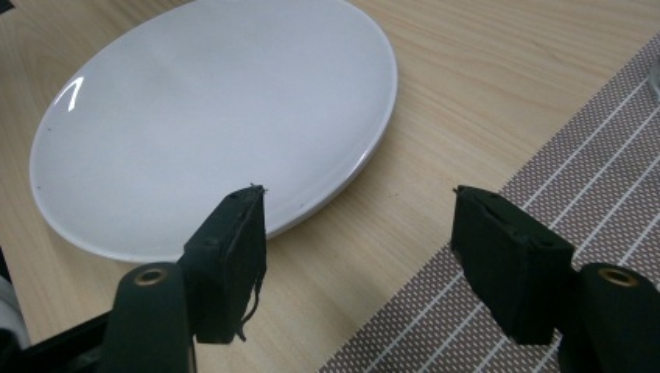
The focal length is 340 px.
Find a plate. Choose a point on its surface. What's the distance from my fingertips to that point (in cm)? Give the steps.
Where the fingertips would meet: at (356, 211), depth ~ 11.2 cm
Plate: at (210, 132), depth ~ 19.4 cm
Forward = object depth - fingertip depth = 19.4 - 11.2 = 8.2 cm
Right of the fingertips ~ -7.7 cm
Down from the fingertips ~ -4.0 cm
Distance = sqrt(forward**2 + right**2 + down**2) = sqrt(8.2**2 + (-7.7)**2 + (-4.0)**2) = 11.9 cm
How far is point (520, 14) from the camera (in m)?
0.218
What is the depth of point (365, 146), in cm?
14.9
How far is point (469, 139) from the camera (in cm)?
17.2
